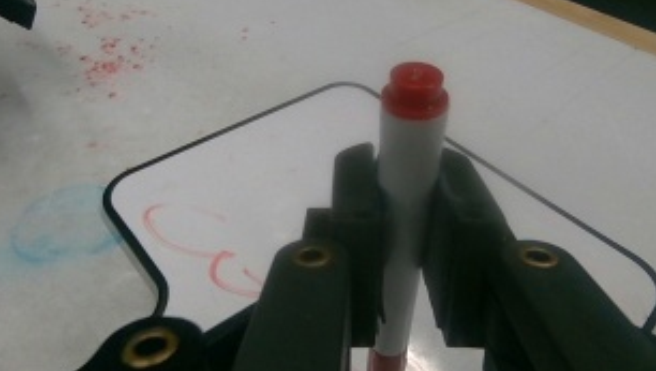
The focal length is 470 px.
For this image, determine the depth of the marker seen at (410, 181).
8.4 cm.
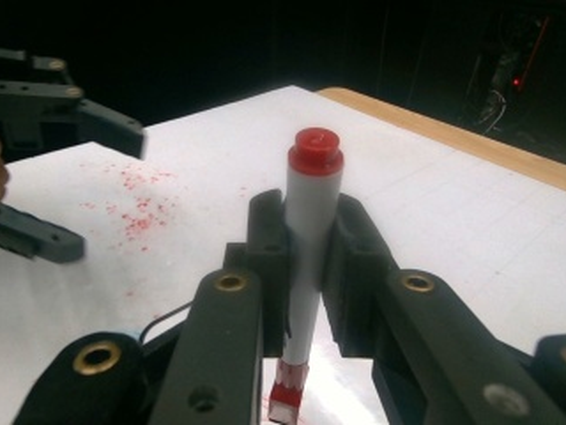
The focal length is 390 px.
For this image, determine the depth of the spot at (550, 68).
161.3 cm.
